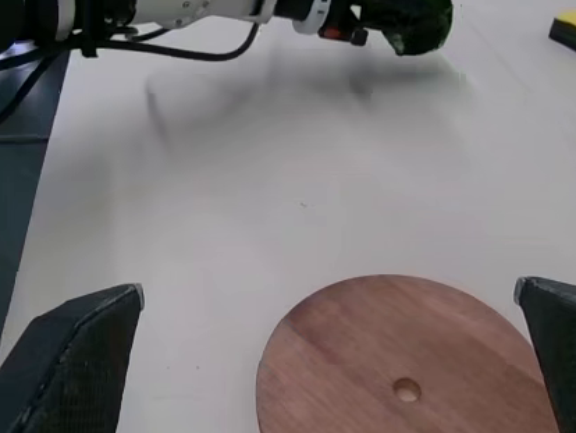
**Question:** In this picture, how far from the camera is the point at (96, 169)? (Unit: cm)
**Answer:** 37.3 cm

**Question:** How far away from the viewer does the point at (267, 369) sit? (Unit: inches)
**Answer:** 9.9 in

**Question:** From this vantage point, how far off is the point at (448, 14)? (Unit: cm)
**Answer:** 44.6 cm

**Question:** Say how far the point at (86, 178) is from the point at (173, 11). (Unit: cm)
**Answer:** 12.3 cm

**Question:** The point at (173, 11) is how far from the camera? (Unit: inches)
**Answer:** 13.9 in

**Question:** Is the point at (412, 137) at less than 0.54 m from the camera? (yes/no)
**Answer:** yes

